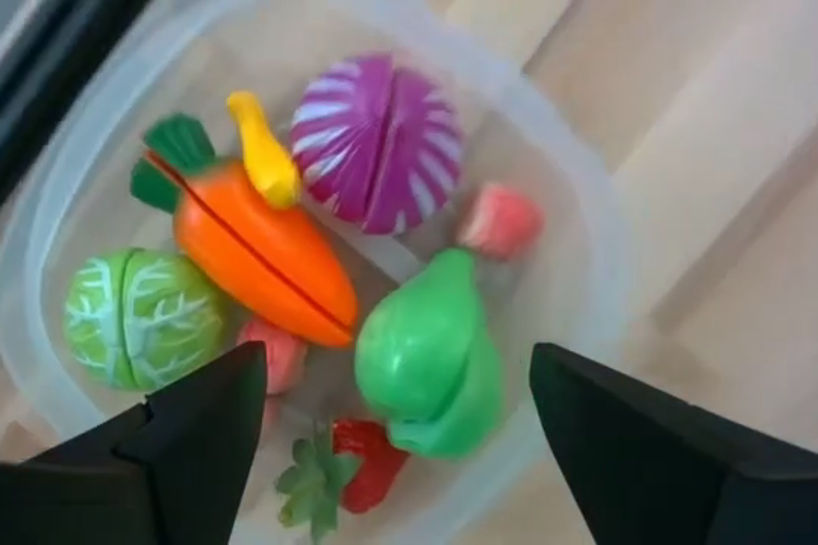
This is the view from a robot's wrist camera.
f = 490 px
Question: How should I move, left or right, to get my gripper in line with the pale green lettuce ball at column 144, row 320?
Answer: left

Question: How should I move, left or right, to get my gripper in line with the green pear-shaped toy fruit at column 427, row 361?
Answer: right

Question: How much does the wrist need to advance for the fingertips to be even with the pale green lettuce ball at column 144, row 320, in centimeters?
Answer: 4.0 cm

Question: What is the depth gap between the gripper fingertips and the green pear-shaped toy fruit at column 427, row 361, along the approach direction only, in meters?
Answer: 0.029 m

